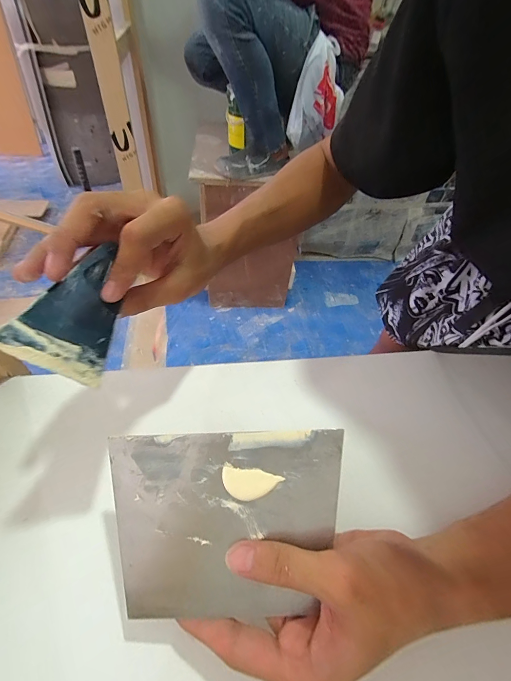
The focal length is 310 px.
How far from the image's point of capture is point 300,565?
6.40 inches

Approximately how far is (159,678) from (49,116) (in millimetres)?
2829

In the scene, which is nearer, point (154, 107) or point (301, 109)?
point (301, 109)

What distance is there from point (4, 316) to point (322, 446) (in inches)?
68.22

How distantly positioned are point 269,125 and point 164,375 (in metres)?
1.02

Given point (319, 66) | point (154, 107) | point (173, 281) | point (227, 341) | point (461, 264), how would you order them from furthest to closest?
point (154, 107)
point (227, 341)
point (319, 66)
point (461, 264)
point (173, 281)

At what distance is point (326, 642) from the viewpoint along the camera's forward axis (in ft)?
0.52

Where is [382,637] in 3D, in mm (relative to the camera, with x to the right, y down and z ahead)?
(64, 149, 156)

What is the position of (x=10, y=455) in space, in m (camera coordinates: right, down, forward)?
(-0.195, 0.092, 0.247)

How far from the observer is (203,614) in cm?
17.7

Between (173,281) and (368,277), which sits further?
(368,277)

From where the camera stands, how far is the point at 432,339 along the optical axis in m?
0.57

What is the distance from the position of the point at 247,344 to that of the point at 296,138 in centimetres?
81.5

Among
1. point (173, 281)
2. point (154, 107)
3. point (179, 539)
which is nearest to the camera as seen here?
point (179, 539)

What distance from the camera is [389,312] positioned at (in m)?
0.69

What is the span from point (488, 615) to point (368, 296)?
5.474 ft

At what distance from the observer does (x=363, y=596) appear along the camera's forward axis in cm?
15.3

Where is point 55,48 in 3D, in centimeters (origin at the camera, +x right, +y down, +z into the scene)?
(-117.7, -171.9, 182.4)

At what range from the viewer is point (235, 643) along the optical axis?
16.8cm

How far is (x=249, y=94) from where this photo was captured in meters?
0.91

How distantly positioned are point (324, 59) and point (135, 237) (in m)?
1.07

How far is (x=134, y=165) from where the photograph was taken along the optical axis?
108.7 centimetres

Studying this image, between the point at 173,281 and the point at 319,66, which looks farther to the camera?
the point at 319,66
